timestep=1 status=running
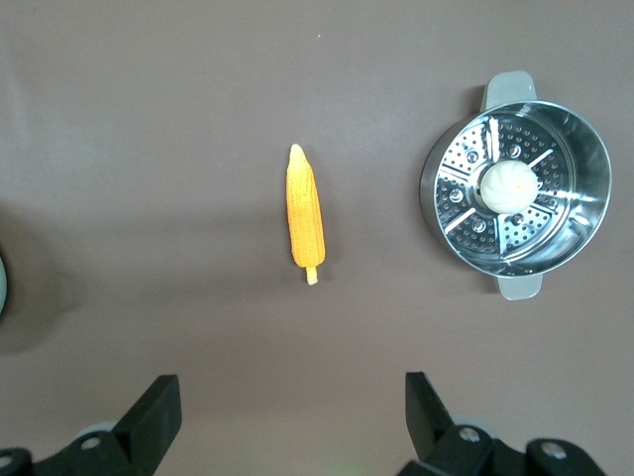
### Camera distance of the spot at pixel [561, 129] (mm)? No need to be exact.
539

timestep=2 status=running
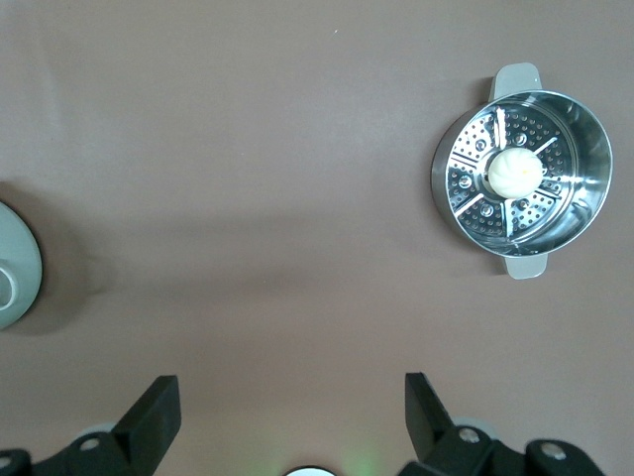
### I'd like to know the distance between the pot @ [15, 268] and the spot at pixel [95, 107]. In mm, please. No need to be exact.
275

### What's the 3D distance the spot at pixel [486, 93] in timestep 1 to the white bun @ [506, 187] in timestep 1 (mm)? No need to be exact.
131

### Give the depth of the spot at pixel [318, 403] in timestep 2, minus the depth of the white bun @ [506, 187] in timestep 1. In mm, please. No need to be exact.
158

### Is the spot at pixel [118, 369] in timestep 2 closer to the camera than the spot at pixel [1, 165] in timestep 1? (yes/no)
No.

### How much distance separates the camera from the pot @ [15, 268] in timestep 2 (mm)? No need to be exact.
572

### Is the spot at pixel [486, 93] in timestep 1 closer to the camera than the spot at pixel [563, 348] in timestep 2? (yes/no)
Yes.

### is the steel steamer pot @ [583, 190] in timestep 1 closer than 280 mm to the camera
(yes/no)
No.

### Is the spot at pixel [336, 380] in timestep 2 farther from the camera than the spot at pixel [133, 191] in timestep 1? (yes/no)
Yes.

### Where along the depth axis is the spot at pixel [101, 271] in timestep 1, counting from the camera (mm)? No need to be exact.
612

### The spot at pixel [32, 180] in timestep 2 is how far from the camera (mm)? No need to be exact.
626

